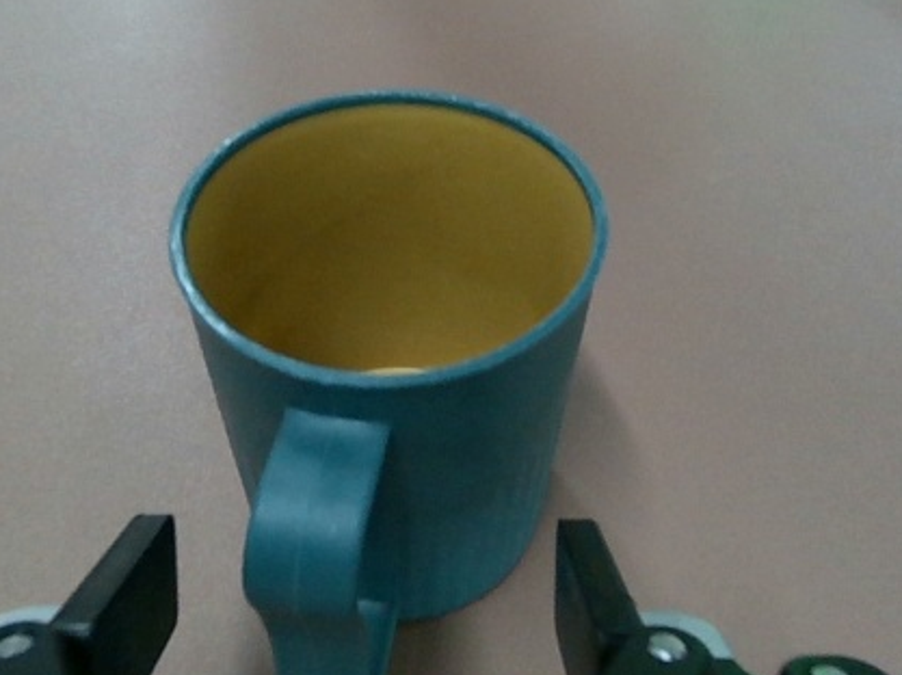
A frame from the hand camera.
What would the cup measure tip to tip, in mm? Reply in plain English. 115 mm.
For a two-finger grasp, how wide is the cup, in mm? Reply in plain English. Just about 65 mm.
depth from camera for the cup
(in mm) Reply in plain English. I'd estimate 206 mm.
